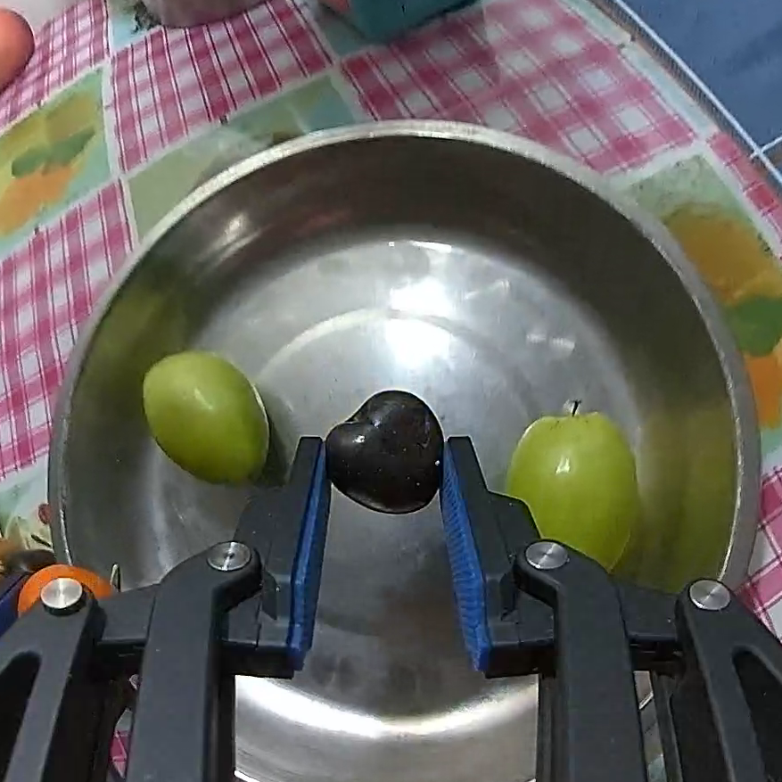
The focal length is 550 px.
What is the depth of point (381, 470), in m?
0.11
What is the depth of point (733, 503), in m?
0.12
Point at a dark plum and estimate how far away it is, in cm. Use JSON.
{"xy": [383, 451], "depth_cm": 11.0}
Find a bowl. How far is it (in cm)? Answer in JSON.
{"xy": [685, 277], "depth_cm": 14.5}
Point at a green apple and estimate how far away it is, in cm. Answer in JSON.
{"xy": [572, 484], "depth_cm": 12.9}
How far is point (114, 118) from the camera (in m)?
0.27
